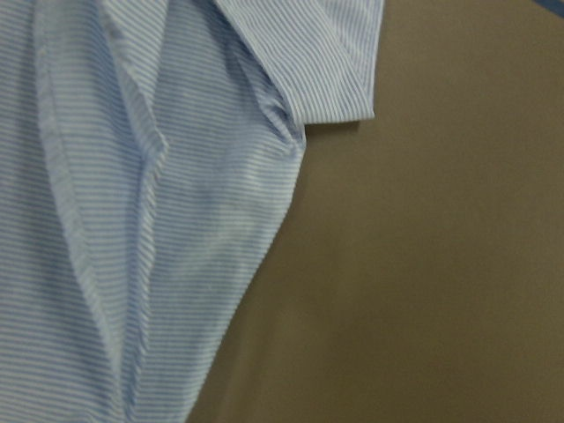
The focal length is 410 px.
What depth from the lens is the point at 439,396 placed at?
230 millimetres

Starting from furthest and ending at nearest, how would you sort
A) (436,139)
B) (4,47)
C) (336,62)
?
(436,139) → (336,62) → (4,47)

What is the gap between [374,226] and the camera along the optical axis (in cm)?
22.3

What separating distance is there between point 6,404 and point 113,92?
13.8 cm

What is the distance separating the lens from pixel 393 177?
226 millimetres

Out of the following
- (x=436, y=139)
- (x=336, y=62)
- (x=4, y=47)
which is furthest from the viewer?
(x=436, y=139)

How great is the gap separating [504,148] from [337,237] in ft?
0.393

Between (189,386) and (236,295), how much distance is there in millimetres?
47

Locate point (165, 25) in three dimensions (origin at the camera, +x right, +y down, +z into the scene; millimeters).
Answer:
(-55, -86, 189)

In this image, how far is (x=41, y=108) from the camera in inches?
6.75

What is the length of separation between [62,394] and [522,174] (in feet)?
0.886

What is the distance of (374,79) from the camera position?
0.218 meters

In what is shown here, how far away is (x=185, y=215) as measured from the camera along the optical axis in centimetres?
18.9

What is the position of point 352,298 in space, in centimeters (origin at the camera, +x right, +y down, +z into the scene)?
(3.7, 4.7, 21.9)

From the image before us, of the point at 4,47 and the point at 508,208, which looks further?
the point at 508,208

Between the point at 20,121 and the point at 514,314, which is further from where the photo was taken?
the point at 514,314

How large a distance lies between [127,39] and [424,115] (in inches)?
6.28

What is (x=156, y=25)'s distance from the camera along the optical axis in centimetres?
18.1

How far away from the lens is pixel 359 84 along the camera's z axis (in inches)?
8.43

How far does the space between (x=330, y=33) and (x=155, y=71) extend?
3.50 inches

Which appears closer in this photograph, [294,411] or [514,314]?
[294,411]

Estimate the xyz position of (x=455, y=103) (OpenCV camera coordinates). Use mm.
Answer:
(100, -62, 238)

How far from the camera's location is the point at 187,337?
0.627ft
